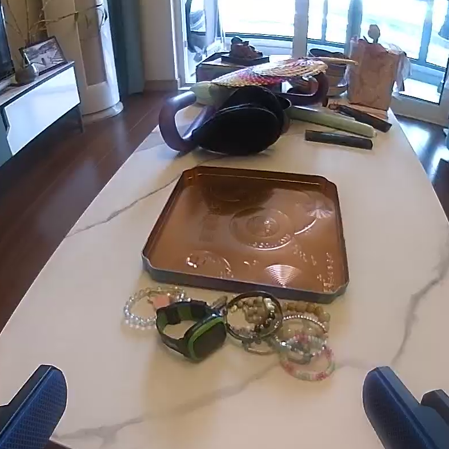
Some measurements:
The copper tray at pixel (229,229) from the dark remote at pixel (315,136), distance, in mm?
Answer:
356 mm or so.
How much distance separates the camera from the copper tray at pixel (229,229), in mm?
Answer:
Its depth is about 480 mm.
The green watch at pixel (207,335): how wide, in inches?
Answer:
Looks like 2.8 in.
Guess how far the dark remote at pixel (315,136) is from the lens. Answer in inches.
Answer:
Approximately 26.9 in.
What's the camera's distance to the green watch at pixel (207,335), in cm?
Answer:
Depth: 32.6 cm.
